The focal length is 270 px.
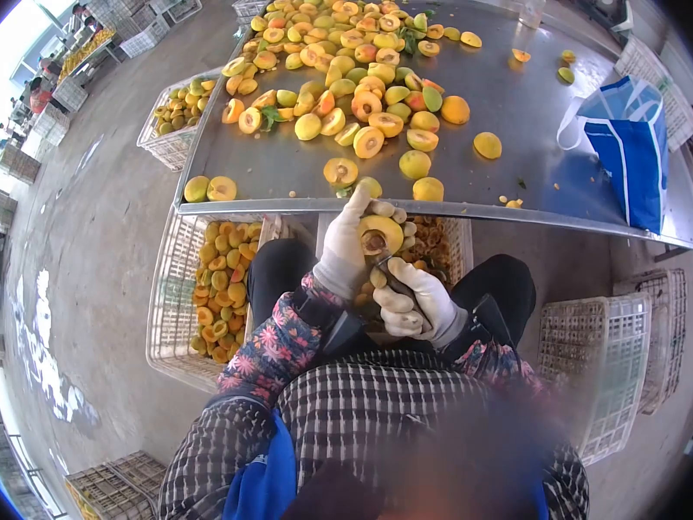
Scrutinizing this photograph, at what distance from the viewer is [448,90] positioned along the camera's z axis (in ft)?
1.720

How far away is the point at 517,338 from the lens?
0.401 meters

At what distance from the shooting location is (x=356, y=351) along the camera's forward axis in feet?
1.413

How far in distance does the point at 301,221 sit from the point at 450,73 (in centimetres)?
56.3

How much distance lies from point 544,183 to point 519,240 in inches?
15.97

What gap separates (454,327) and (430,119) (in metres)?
0.406

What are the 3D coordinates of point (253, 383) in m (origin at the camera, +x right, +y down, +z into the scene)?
(-0.121, 0.163, 0.311)

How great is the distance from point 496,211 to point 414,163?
0.558 feet

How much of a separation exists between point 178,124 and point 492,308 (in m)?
1.241

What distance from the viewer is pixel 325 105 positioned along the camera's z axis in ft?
1.595

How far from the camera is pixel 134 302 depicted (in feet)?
3.011

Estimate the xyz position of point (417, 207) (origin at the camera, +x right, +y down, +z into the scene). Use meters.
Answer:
(0.114, -0.084, 0.414)

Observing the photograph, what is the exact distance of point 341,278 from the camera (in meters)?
0.327

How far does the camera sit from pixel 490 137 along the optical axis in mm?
440

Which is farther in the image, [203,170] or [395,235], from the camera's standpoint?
[203,170]

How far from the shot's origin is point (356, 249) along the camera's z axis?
12.55 inches

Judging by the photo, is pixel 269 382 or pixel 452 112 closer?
pixel 269 382

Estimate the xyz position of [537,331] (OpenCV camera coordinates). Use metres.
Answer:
(0.692, 0.258, 0.757)

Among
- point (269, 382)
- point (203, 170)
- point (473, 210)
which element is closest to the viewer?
point (269, 382)

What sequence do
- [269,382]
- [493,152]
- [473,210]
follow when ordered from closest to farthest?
[269,382] < [473,210] < [493,152]

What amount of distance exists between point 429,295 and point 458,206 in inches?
7.18

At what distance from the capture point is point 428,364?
0.404 metres

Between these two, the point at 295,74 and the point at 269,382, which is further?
the point at 295,74
